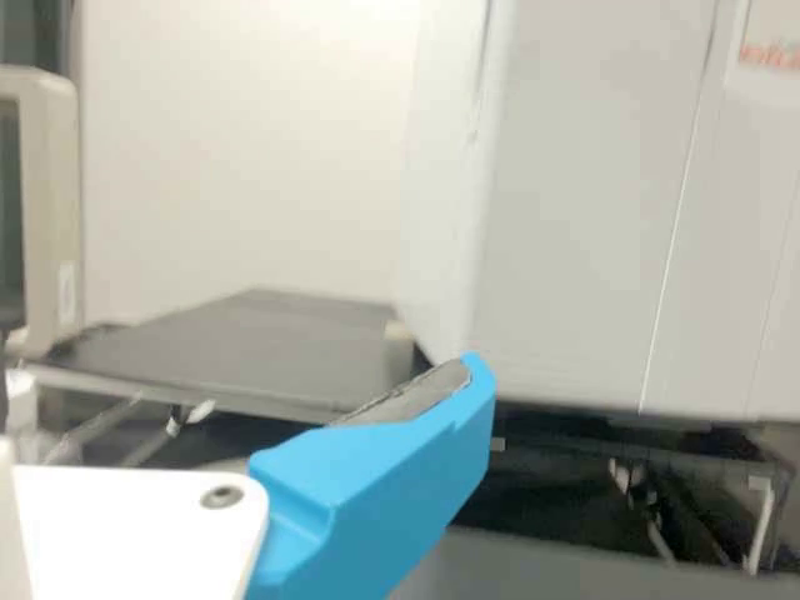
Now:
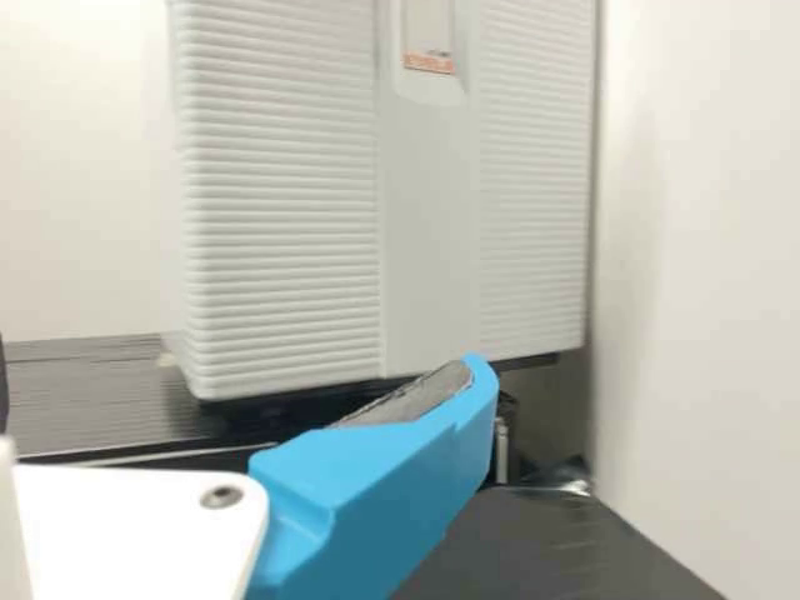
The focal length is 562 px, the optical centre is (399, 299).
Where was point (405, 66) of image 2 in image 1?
[741, 59]
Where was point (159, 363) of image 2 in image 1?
[387, 329]
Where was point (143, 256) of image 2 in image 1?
[383, 225]
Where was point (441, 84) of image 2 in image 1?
[782, 81]
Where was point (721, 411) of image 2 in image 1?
out of view
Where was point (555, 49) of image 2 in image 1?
out of view
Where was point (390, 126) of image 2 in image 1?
[709, 125]
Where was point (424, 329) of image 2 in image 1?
[699, 360]
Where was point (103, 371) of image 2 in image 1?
[341, 327]
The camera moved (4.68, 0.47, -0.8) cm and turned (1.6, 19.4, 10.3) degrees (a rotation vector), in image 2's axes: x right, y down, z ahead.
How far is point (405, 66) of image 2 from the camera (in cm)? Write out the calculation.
Same point in image 1: (741, 59)
Lens distortion: small
Corrected for the turn = (741, 59) rotated by (-1.6, -19.4, -10.3) degrees = (477, 70)
Parallax in x = 477 - 405 = 72 px
Pixels from centre = 477 - 399 = 78 px
Depth = (focal length × move right - pixels from centre × move ahead) / parallax = (562 × 4.68 - 78 × (-0.8)) / 72 = (2630.16 - (-62.4)) / 72 = 2692.56 / 72 = 37.4 cm
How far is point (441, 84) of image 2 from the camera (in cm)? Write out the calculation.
Same point in image 1: (782, 81)
Lens distortion: small
Corrected for the turn = (782, 81) rotated by (-1.6, -19.4, -10.3) degrees = (512, 87)
Parallax in x = 512 - 441 = 71 px
Pixels from centre = 512 - 399 = 113 px
Depth = (focal length × move right - pixels from centre × move ahead) / parallax = (562 × 4.68 - 113 × (-0.8)) / 71 = (2630.16 - (-90.4)) / 71 = 2720.56 / 71 = 38.3 cm
